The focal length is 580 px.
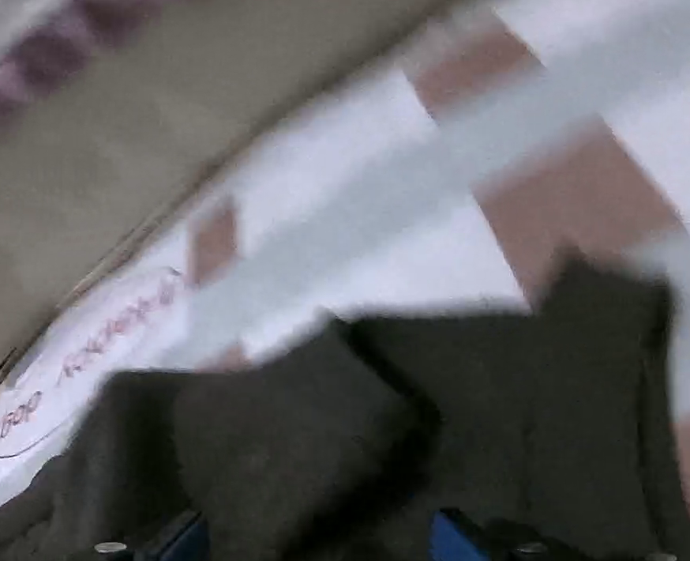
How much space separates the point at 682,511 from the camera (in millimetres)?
149

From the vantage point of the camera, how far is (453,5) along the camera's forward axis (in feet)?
1.137

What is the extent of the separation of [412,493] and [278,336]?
151mm

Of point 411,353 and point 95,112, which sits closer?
point 411,353

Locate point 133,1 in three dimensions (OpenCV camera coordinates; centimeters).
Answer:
(-12.2, -17.3, 31.1)

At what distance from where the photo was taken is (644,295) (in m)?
0.192

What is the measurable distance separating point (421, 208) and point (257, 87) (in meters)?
0.149

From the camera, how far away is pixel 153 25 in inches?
13.02

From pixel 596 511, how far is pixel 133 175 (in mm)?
381

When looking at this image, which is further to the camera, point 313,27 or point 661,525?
point 313,27

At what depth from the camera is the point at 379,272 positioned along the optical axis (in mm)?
305

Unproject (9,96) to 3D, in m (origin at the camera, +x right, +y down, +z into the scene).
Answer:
(-0.227, -0.137, 0.348)

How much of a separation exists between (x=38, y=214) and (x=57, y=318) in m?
0.122

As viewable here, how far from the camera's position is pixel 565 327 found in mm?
196

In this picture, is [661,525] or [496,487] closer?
[661,525]

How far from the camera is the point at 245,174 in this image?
0.429 metres

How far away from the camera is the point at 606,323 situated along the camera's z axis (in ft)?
0.619

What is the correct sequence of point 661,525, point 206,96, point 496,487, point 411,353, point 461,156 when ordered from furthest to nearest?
1. point 206,96
2. point 461,156
3. point 411,353
4. point 496,487
5. point 661,525

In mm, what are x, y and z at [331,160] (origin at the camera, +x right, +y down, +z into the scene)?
(-8, -84, 402)

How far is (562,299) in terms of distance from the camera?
0.675 feet

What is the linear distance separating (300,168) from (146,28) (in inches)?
5.88

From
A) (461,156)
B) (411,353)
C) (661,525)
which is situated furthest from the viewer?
(461,156)

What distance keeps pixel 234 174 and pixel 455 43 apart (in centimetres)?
18.3
